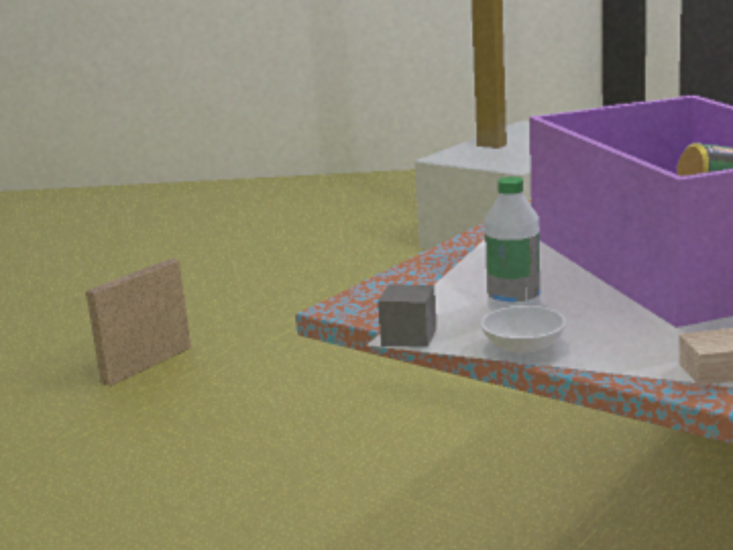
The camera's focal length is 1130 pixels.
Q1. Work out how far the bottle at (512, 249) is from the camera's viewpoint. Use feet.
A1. 4.2 ft.

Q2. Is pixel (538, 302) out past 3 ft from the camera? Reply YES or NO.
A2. YES.

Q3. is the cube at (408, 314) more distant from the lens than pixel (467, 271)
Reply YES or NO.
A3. NO.

